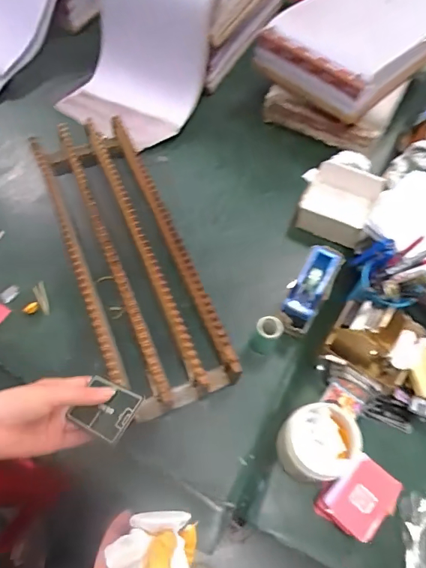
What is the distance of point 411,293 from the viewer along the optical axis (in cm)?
65.7

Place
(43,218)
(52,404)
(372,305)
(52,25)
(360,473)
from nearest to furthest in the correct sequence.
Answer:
1. (52,404)
2. (360,473)
3. (372,305)
4. (43,218)
5. (52,25)

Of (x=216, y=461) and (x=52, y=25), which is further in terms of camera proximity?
(x=52, y=25)

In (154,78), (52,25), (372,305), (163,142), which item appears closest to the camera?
(372,305)

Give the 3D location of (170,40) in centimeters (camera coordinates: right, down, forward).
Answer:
(-10.8, -62.4, 107.2)

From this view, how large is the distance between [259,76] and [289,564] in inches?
49.18

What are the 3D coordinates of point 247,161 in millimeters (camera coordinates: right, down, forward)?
(69, -246, 842)

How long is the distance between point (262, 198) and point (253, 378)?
357mm

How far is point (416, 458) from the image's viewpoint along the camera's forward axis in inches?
25.09

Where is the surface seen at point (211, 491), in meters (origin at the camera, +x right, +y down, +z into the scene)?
(-0.002, 0.285, 0.574)

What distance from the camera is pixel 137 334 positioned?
1.993ft

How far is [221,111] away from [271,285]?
0.45 metres

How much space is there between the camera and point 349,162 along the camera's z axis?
82.9cm

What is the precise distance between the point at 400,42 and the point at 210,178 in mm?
619

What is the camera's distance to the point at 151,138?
2.837 ft

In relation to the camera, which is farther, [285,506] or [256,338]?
[256,338]

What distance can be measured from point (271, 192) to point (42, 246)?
438 mm

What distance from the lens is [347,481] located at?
56.2 centimetres

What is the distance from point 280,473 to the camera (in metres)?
0.60

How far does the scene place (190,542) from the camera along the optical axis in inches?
15.01

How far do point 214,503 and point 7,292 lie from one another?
0.47m

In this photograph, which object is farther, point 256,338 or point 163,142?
point 163,142

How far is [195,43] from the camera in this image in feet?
3.44
